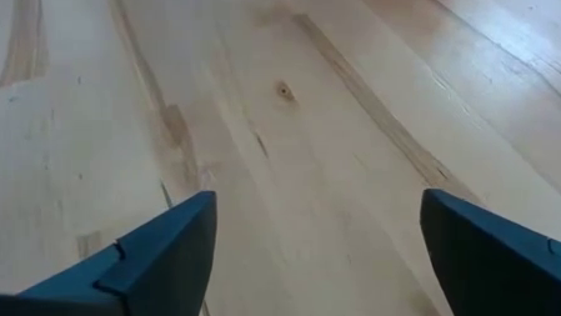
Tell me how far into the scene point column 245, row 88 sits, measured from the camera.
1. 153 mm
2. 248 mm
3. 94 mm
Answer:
2
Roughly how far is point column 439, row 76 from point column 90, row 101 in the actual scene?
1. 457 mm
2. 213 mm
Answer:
2
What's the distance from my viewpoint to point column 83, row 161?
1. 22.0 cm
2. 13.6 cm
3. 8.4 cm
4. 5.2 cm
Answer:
1
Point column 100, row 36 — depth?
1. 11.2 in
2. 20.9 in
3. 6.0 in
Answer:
1
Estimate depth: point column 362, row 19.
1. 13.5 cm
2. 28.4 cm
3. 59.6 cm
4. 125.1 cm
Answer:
2
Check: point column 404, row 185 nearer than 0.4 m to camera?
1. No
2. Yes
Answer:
2
